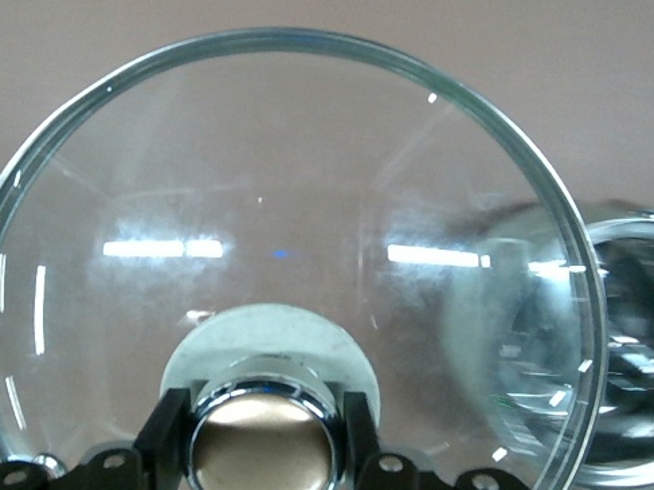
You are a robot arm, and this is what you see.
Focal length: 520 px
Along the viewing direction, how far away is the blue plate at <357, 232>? This photo doesn't show any blue plate.
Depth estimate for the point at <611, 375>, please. 49.4 centimetres
